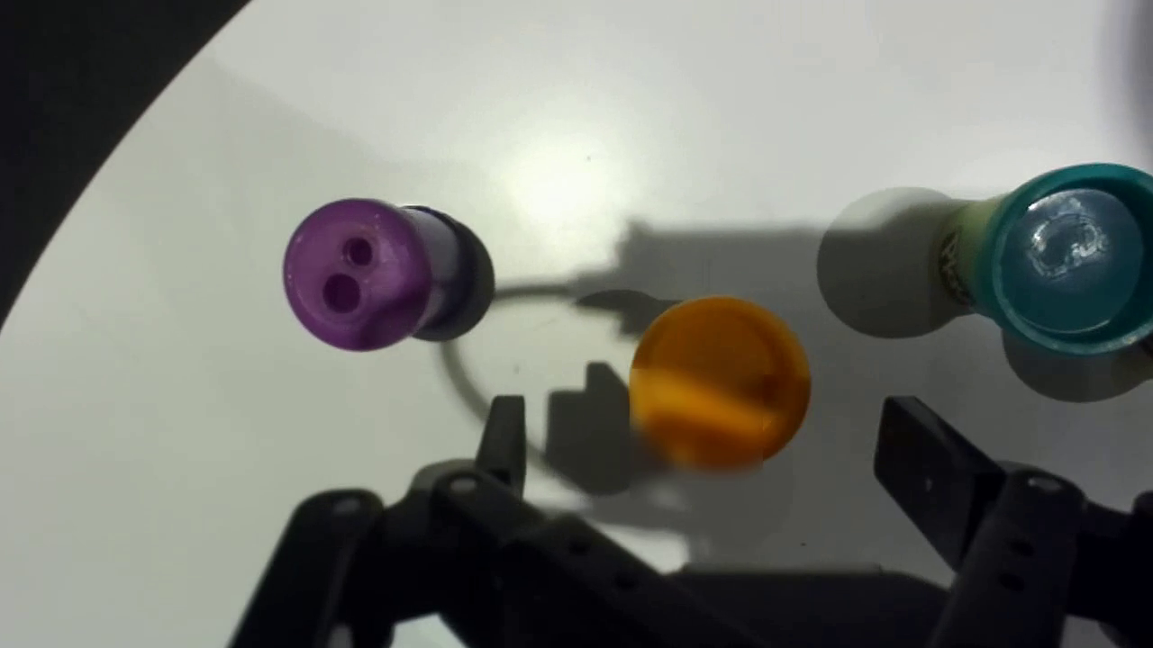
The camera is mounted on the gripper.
Query: Rotate this picture by 180°. Which side is the purple bottle at (359, 275) on relative to the orange cup, left or right?
Result: right
Query: Suppose I flip the picture like a mirror. Where does the purple bottle at (359, 275) land relative to the orange cup: right or left?
Result: right
